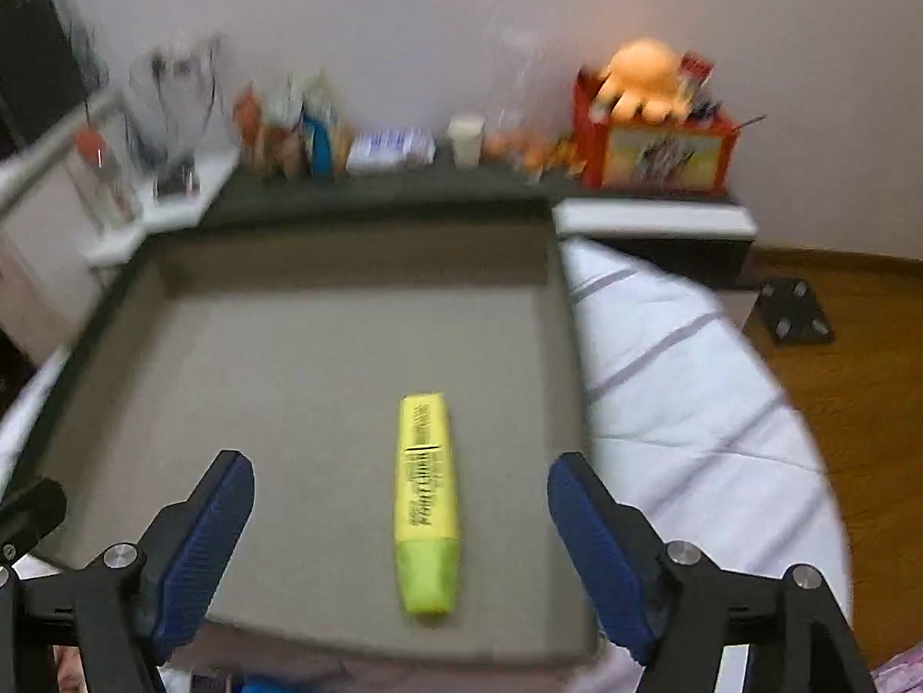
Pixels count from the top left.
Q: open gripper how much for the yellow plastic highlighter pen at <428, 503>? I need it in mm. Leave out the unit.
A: 27
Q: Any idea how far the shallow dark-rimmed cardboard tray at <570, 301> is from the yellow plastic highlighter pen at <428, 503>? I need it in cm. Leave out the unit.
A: 11.0
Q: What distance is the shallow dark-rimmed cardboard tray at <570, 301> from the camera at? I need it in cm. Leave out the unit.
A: 20.9
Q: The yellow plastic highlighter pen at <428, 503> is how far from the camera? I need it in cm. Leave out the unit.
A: 19.5
